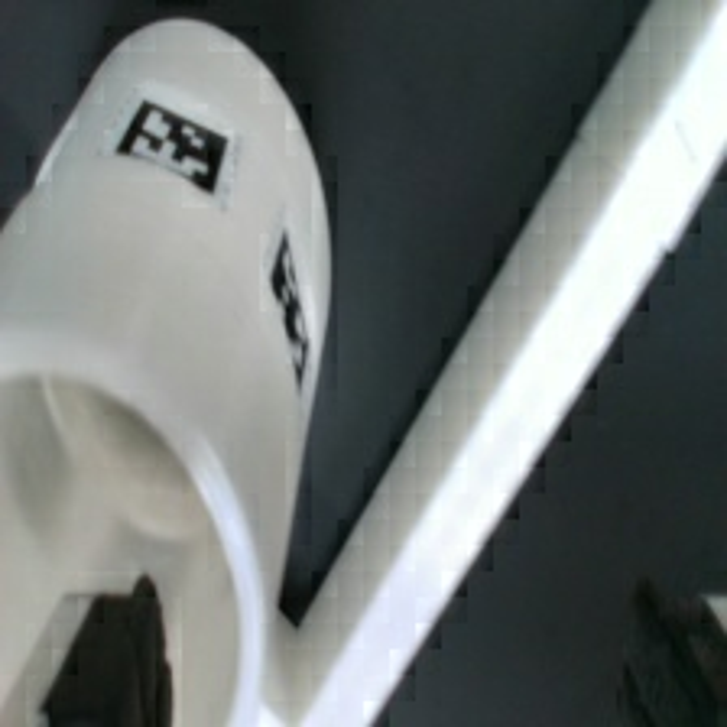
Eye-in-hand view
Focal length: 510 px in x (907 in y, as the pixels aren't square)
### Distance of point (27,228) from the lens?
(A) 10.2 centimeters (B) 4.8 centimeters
(A)

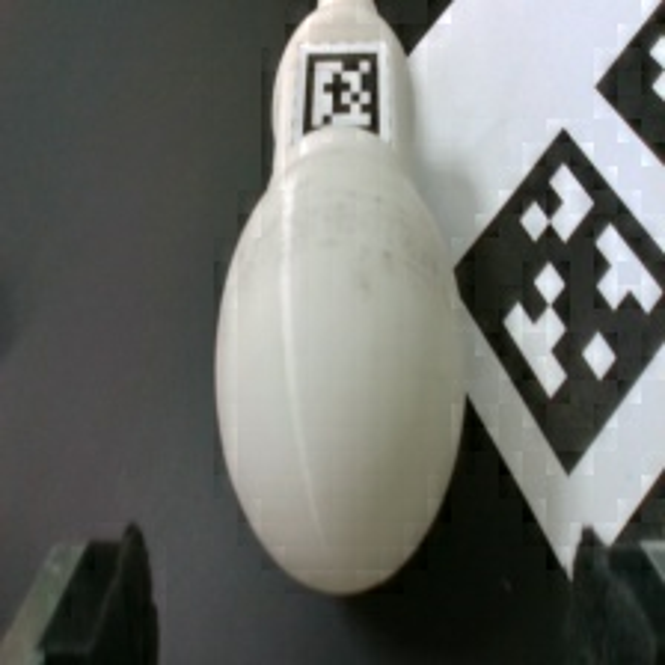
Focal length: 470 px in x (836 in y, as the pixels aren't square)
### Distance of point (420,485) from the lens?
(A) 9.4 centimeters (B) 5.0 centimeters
(A)

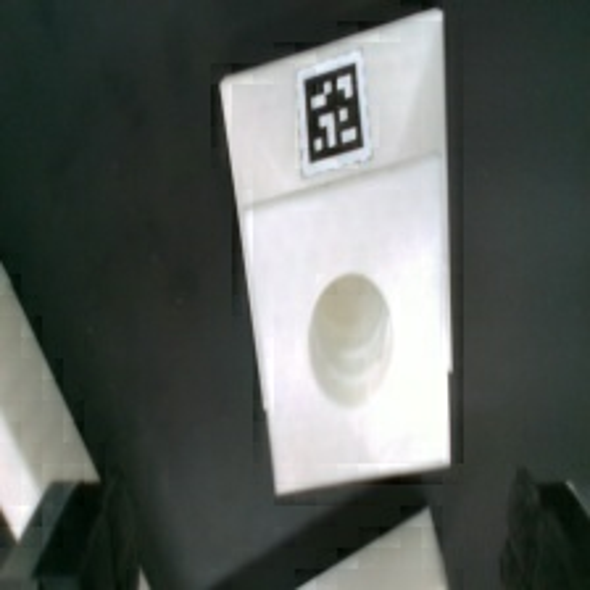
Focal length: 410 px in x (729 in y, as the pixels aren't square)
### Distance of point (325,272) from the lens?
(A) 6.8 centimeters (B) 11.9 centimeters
(B)

